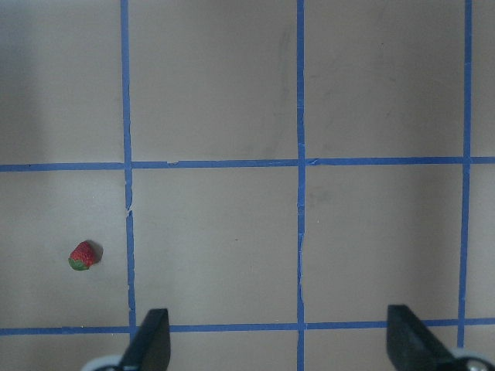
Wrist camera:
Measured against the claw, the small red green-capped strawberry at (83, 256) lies left.
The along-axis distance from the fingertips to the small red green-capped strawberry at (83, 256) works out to 319 mm.
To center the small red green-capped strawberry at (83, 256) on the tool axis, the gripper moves 240 mm to the left and 72 mm down.
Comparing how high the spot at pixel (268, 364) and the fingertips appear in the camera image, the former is lower.
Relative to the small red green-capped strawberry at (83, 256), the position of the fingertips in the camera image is lower.
